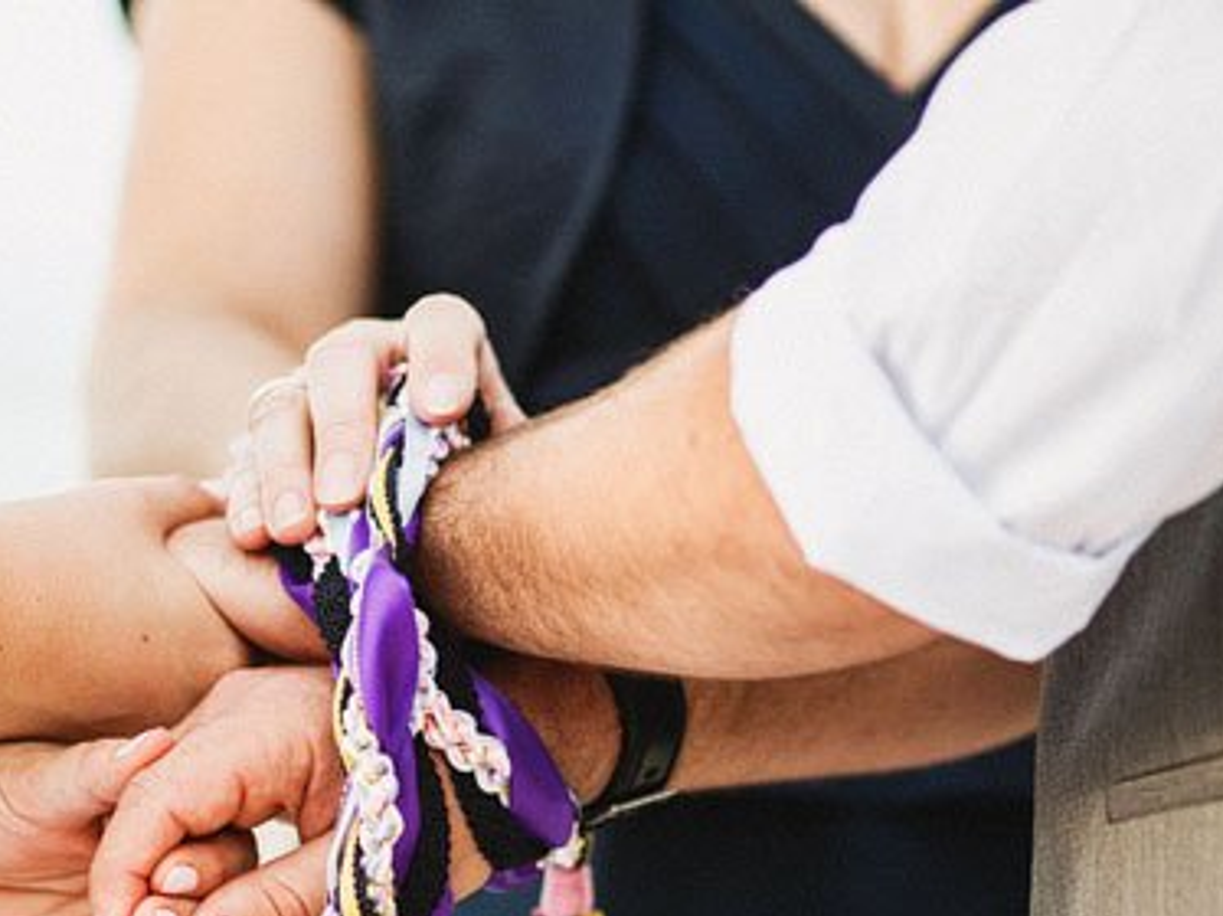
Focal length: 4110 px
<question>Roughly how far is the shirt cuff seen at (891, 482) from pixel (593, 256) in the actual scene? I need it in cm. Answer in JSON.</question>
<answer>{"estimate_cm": 41.6}</answer>
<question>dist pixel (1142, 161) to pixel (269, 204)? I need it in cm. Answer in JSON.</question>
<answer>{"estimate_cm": 52.4}</answer>
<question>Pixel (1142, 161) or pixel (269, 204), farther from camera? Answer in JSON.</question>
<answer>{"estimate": "pixel (269, 204)"}</answer>
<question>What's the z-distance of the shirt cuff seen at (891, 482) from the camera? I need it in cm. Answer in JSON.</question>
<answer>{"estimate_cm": 105.1}</answer>
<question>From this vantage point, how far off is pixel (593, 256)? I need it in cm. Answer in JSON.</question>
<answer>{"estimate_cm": 144.8}</answer>
